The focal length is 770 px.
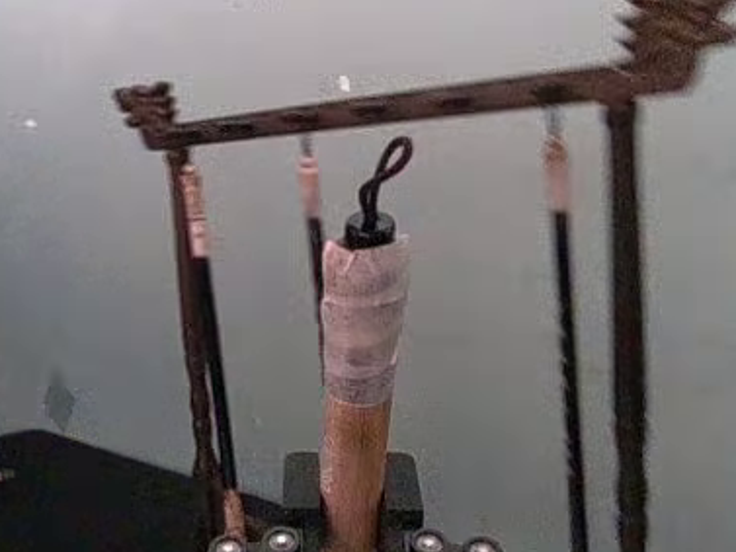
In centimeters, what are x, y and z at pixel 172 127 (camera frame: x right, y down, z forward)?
(-10.7, -8.2, 41.3)

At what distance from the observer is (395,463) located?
155mm

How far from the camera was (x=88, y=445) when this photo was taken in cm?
86.1

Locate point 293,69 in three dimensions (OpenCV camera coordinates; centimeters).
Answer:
(-5.7, -15.8, 57.8)

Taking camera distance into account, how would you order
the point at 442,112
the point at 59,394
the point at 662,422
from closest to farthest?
1. the point at 442,112
2. the point at 662,422
3. the point at 59,394

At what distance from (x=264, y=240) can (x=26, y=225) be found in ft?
1.22

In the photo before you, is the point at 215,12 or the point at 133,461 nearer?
the point at 215,12

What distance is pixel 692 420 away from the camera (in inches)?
18.46

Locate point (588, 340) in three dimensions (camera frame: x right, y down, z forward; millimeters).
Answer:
(137, 40, 494)

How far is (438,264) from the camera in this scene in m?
0.55

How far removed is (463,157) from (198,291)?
20.2 centimetres

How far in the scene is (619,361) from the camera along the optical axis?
0.981ft

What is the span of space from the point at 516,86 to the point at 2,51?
70.0 centimetres

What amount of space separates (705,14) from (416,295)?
13.03 inches

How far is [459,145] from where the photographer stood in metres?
0.51

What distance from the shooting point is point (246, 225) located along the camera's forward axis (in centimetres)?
64.6

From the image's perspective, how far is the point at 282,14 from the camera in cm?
57.3

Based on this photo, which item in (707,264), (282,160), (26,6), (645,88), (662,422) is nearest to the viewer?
(645,88)

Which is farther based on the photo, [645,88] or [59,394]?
[59,394]

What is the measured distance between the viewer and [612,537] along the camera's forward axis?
519mm

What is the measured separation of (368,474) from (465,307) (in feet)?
1.33

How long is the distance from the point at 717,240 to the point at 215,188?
0.40m

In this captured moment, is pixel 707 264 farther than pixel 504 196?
No
